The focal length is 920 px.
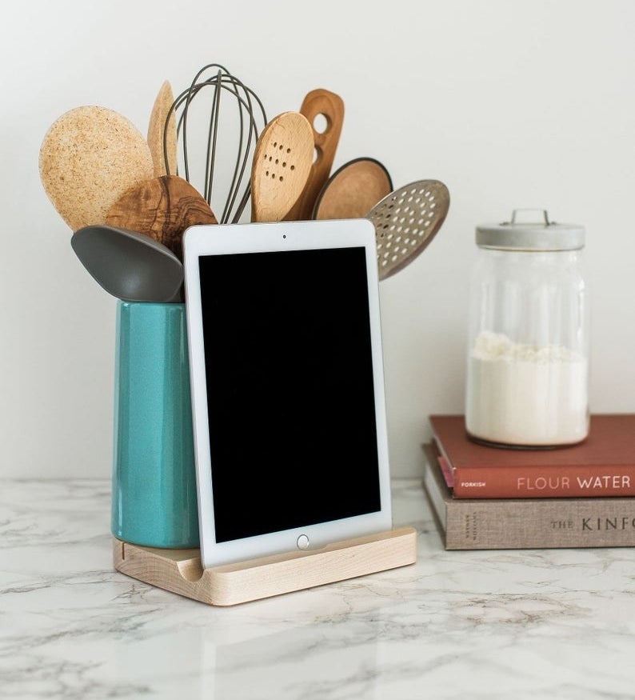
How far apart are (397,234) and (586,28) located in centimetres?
37

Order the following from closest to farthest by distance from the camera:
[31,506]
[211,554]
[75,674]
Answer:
[75,674] < [211,554] < [31,506]

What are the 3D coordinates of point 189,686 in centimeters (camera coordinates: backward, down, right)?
(-60, 22, -8)

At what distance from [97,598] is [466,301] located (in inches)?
21.4

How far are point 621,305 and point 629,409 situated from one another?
13 cm

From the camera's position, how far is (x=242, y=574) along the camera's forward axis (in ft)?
2.38

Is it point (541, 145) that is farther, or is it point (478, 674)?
point (541, 145)

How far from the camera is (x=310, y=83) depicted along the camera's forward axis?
3.35 ft

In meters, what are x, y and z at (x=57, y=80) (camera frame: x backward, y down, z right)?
(-1.01, -0.30, -0.29)

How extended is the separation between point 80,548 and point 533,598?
0.41 m

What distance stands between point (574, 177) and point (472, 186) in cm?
12

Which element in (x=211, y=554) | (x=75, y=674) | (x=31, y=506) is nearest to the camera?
(x=75, y=674)

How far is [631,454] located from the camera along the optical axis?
907 mm

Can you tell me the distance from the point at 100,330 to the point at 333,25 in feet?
1.40

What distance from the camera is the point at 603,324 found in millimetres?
1083

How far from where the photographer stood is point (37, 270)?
1.04 meters

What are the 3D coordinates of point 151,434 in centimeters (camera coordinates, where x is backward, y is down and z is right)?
(-77, 7, -14)

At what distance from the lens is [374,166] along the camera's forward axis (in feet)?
2.84

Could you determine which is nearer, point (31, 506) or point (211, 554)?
point (211, 554)

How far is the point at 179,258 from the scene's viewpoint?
782mm

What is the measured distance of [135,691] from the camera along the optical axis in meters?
0.59

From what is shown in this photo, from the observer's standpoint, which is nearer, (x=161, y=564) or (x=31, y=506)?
(x=161, y=564)

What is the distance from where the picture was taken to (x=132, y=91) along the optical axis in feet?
3.33
